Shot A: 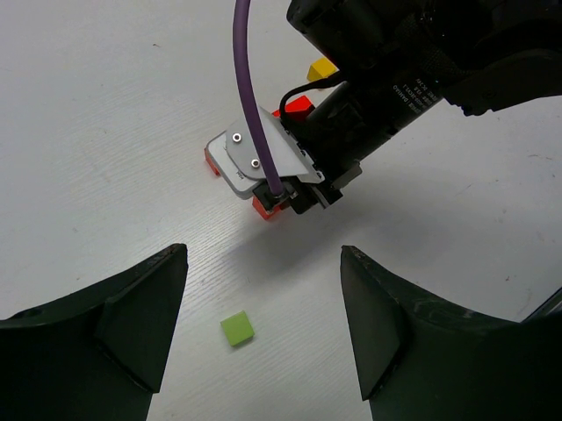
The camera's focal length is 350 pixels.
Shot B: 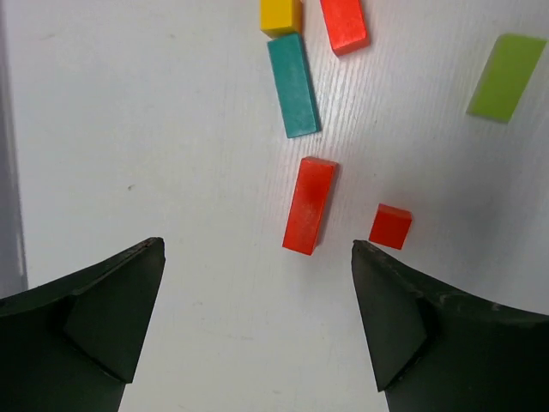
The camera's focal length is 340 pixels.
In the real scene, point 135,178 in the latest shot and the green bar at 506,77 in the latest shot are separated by 0.32 m, point to point.
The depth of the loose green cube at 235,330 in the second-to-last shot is 0.33 m.
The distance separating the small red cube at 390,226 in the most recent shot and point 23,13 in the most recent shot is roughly 0.42 m.
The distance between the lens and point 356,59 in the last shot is 0.25 m.
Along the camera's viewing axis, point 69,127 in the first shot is 0.40 m out.
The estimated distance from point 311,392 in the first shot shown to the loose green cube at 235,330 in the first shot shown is 0.10 m.
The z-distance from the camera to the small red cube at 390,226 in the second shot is 0.25 m.
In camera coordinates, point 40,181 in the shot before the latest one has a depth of 0.37 m.
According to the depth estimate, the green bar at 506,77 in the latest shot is 0.22 m from the camera.
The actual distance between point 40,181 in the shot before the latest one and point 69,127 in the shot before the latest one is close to 0.07 m.
